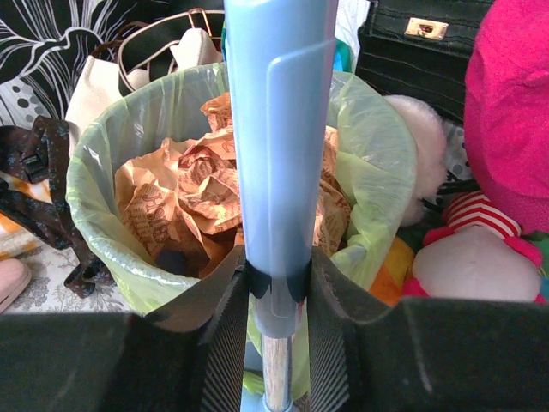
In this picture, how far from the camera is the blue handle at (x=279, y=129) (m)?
By my estimate, the blue handle at (x=279, y=129) is 0.079 m from the camera.
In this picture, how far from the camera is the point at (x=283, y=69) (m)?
By my estimate, the point at (x=283, y=69) is 0.070 m from the camera.
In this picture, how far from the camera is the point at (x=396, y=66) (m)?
By my estimate, the point at (x=396, y=66) is 0.405 m from the camera.
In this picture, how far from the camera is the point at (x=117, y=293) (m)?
By my estimate, the point at (x=117, y=293) is 0.473 m from the camera.
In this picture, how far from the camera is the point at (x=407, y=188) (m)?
By my estimate, the point at (x=407, y=188) is 0.209 m from the camera.
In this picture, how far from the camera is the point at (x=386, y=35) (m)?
By my estimate, the point at (x=386, y=35) is 0.382 m from the camera.
